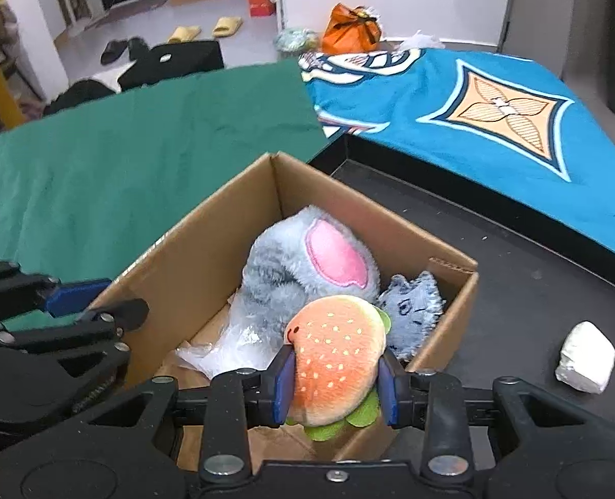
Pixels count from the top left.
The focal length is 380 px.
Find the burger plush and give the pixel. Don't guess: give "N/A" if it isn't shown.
[334, 365]
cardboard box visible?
Yes
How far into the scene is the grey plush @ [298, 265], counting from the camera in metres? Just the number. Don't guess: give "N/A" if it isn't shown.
0.205
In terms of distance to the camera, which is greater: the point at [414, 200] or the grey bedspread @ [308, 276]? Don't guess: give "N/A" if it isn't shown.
N/A
